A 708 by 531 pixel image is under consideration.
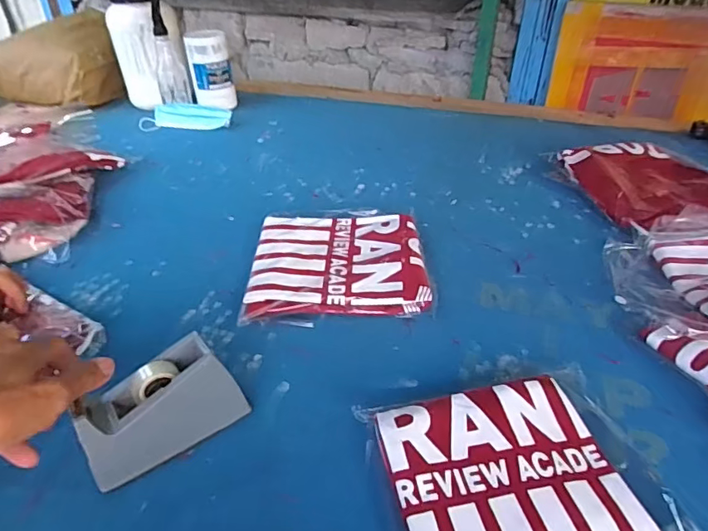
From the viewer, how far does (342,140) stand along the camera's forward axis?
1.08m

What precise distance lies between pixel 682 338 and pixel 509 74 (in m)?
1.08

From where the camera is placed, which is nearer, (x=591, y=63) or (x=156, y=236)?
(x=156, y=236)

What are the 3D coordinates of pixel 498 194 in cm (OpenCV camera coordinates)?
(25.9, -12.7, 87.2)

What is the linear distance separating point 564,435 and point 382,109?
3.191ft

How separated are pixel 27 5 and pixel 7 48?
0.74 m

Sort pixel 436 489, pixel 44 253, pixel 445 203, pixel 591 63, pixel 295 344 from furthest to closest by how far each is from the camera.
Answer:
pixel 591 63, pixel 445 203, pixel 44 253, pixel 295 344, pixel 436 489

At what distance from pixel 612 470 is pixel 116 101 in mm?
1331

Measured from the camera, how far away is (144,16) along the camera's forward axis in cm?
111.0

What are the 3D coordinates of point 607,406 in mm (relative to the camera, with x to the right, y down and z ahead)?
(260, 145, 497)

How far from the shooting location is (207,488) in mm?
435

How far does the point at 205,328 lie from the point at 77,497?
0.22 metres

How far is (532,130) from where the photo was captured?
1102 millimetres

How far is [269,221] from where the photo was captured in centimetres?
75.3

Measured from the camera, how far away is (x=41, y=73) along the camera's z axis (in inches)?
49.33

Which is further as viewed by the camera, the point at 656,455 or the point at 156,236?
the point at 156,236

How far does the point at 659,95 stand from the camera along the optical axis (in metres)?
1.26

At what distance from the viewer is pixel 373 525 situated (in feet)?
1.32

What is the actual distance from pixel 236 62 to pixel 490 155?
0.97 meters

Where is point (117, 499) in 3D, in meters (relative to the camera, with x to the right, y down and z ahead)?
(-0.203, 0.201, 0.426)

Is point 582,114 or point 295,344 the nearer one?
point 295,344

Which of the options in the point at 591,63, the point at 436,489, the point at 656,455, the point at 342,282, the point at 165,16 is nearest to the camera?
the point at 436,489

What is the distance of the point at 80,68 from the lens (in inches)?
47.30
